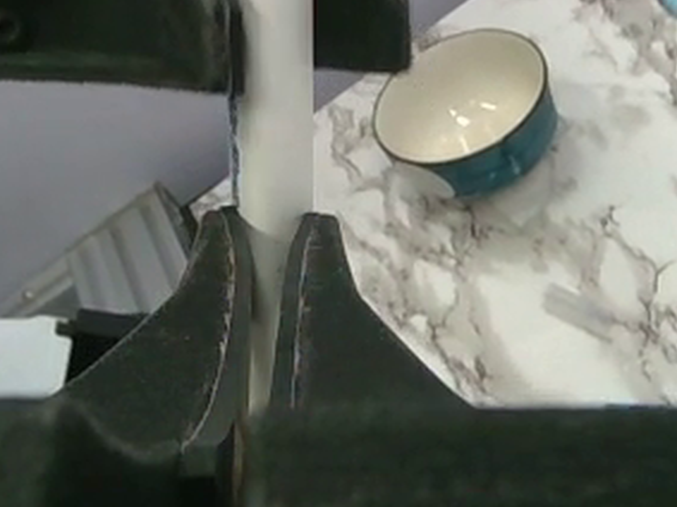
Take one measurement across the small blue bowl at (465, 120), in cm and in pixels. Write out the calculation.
Real size ≈ 11.1 cm
Edges: (407, 173), (539, 53)
Size in the image = sqrt((539 - 407)^2 + (173 - 53)^2) = 178 px
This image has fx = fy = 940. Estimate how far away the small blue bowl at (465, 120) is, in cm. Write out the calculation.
Depth = focal length * real size / size in the image = 940 * 11.1 / 178 = 58.6 cm
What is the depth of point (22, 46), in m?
0.17
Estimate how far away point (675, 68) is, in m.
0.60
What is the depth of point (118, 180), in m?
0.76
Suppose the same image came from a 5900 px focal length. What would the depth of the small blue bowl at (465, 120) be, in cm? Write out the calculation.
Depth = focal length * real size / size in the image = 5900 * 11.1 / 178 = 367.9 cm
